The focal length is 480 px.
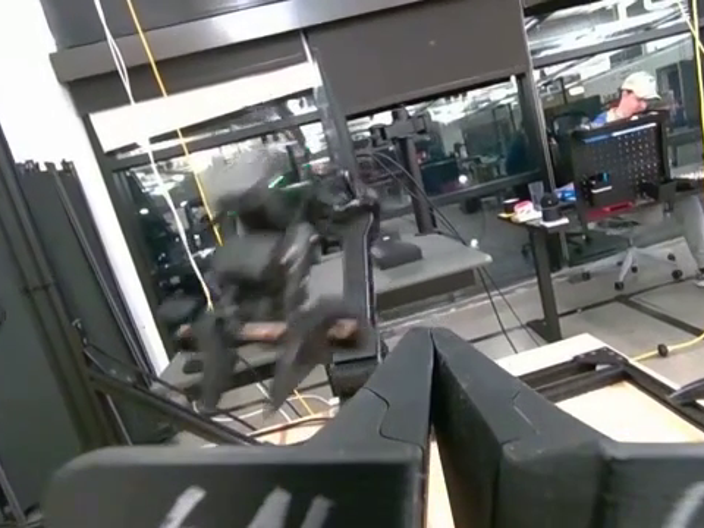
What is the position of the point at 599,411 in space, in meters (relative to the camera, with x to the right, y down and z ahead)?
(0.333, 0.199, 0.609)

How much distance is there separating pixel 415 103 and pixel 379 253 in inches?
99.65

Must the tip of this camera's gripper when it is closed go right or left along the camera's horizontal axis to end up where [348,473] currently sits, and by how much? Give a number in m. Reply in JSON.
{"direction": "left", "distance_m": 0.020}

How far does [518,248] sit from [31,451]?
327.2 centimetres

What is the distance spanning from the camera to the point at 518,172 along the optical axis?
11.512 feet

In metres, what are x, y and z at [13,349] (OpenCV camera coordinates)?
(-1.736, 0.443, 2.562)

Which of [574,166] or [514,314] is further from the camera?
[514,314]

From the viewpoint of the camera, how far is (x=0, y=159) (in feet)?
1.886

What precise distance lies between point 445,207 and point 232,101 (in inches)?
66.80

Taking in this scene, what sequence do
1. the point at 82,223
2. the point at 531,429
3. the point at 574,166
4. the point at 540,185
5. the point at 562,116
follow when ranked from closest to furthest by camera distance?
the point at 531,429, the point at 574,166, the point at 540,185, the point at 82,223, the point at 562,116

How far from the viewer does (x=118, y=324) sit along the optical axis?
3.186 meters

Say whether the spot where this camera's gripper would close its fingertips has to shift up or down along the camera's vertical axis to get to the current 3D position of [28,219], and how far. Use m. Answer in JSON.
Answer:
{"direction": "up", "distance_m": 0.071}

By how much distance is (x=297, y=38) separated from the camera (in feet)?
10.780

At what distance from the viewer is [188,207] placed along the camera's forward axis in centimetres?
352.2

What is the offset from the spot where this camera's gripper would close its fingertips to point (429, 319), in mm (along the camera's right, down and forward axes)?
(569, 396, 3429)

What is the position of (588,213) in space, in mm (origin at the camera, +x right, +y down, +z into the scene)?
(1120, -239, 2144)

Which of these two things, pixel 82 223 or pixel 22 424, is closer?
pixel 22 424

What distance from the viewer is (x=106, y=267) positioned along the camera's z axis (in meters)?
3.219

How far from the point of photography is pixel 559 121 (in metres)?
3.465

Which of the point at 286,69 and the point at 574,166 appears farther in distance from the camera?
the point at 286,69

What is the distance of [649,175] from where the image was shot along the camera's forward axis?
2116 millimetres

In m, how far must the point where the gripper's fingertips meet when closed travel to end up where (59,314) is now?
0.621

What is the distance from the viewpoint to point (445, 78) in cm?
336.4

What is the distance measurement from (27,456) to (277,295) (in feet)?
8.929

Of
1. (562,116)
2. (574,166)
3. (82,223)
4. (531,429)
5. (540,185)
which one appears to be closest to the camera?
(531,429)

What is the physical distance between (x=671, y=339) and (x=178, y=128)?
333.4cm

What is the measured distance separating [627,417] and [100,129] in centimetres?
364.7
